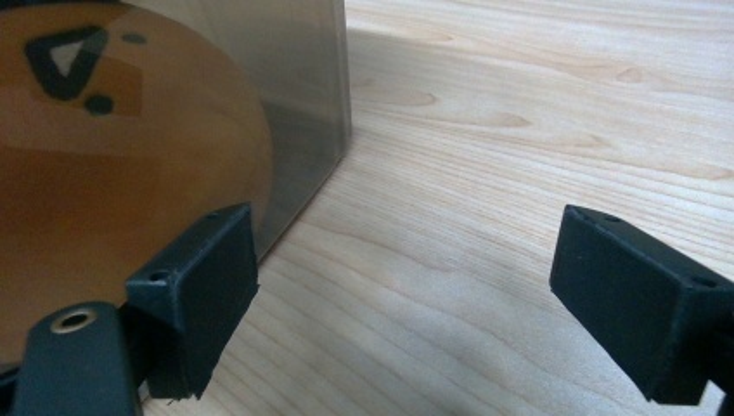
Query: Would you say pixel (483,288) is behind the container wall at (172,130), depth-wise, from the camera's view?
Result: Yes.
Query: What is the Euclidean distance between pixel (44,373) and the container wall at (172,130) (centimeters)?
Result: ~6.9 centimeters.
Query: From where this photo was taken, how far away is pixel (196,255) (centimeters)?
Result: ~6.9 centimeters.
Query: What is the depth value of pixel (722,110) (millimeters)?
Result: ~179 millimeters.
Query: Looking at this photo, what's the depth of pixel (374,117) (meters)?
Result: ~0.204 meters.
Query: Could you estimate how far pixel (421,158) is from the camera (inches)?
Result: ~7.2 inches.
